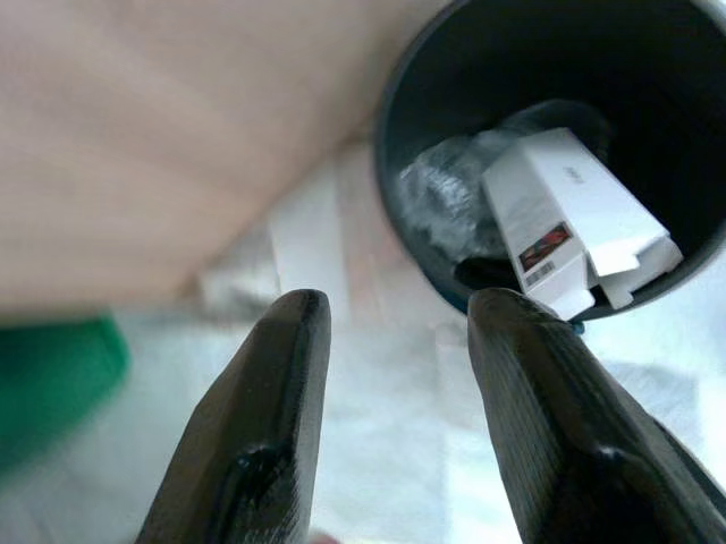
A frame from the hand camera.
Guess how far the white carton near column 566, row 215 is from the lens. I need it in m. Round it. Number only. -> 0.39
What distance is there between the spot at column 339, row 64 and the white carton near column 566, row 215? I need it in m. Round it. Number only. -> 0.29
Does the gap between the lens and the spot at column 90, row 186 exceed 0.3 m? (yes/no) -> yes
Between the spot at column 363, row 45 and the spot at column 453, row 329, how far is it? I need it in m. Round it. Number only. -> 0.37
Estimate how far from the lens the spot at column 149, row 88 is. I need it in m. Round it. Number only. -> 0.35
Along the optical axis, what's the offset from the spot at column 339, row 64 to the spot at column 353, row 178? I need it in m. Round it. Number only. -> 0.18
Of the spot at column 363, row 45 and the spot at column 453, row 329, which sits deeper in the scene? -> spot at column 453, row 329
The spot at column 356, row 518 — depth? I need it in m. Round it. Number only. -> 0.67
